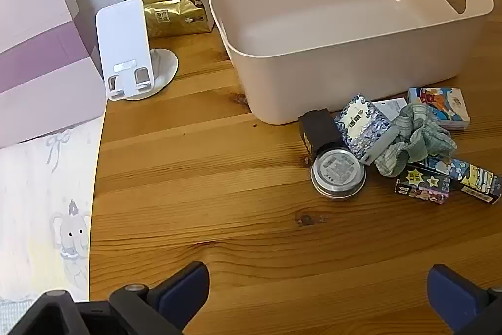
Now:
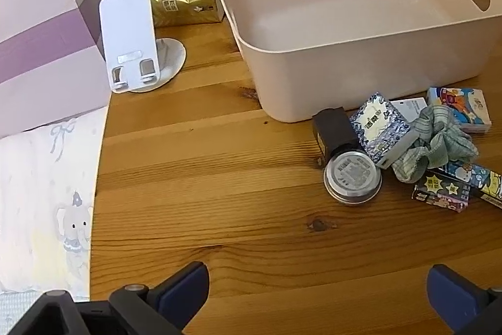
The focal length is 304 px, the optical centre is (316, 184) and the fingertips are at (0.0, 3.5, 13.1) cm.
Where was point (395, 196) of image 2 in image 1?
[379, 191]
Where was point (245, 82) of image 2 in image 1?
[235, 88]
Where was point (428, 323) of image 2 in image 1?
[414, 310]
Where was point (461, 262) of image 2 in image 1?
[445, 251]
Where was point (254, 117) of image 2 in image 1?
[244, 121]
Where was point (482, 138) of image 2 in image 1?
[462, 134]
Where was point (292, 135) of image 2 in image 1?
[281, 136]
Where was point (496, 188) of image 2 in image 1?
[475, 180]
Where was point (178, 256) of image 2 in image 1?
[175, 253]
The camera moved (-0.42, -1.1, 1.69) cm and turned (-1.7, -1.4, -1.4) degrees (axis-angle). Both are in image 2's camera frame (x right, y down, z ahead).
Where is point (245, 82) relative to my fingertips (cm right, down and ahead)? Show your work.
Match in image 1: (235, 88)
Lens distortion: small
Corrected for the turn = (235, 88) rotated by (1.7, 1.4, 1.4) degrees = (245, 77)
Parallax in y = 77 − 82 = -5 px, too small to triangulate
Estimated depth ≈ 32.2 cm
Right of the camera ≈ -8.0 cm
Down from the camera ≈ -11.5 cm
Offset = (right, down, depth) − fingertips = (-8.0, -11.5, 32.2) − (0.0, 3.5, 13.1) = (-8.0, -15.0, 19.1) cm
If I closed now, would that point be between the fingertips? no
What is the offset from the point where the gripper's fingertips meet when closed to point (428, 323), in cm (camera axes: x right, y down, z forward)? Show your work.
Match in image 1: (414, 310)
Lens distortion: too large to triangulate
Estimated depth ≈ 22.2 cm
Right of the camera ≈ 9.3 cm
Down from the camera ≈ 11.6 cm
Offset = (right, down, depth) − fingertips = (9.3, 11.6, 22.2) − (0.0, 3.5, 13.1) = (9.3, 8.1, 9.1) cm
If I closed now, would that point be between the fingertips? no
